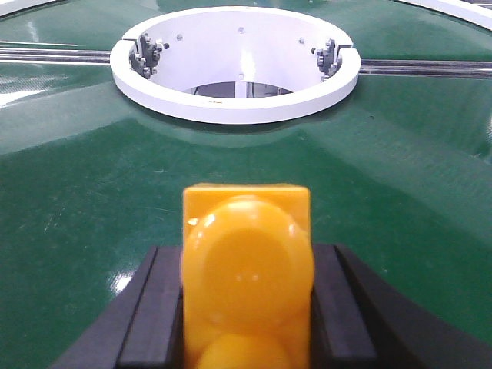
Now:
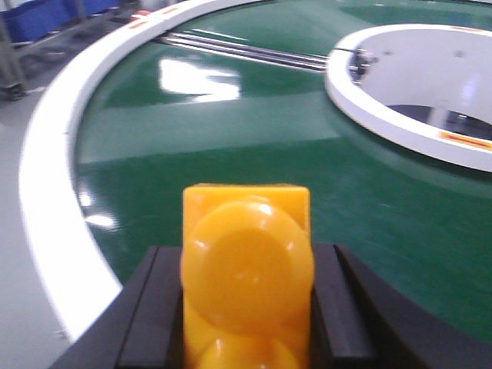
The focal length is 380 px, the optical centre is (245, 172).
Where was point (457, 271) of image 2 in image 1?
hidden
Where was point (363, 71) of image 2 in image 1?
[157, 57]
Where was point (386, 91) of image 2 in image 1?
[190, 74]
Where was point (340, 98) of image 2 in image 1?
[123, 86]
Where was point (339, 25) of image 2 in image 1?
[133, 18]
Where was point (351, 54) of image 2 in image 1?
[136, 43]
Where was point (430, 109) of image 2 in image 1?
[235, 84]
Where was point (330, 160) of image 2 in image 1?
[112, 143]
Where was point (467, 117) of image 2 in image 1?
[261, 84]
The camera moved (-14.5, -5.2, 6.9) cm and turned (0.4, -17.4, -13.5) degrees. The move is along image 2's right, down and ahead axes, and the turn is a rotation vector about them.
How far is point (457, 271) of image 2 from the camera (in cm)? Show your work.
Match in image 1: hidden, so can't triangulate
Depth ≈ 44.5 cm
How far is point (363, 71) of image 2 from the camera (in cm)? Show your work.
Match in image 1: (157, 57)
Lens distortion: small
With the camera's turn undone = (157, 57) rotated by (-0.4, 17.4, 13.5) degrees = (301, 58)
Shift in x = 301 - 363 = -62 px
Pixels from centre = 301 - 245 = 56 px
Depth = (focal length * move right - pixels from centre * move ahead) / shift = (380 * (-14.5) - 56 * 6.9) / (-62) = (-5510 - 386.4) / (-62) = -5896.4 / (-62) = 95.1 cm
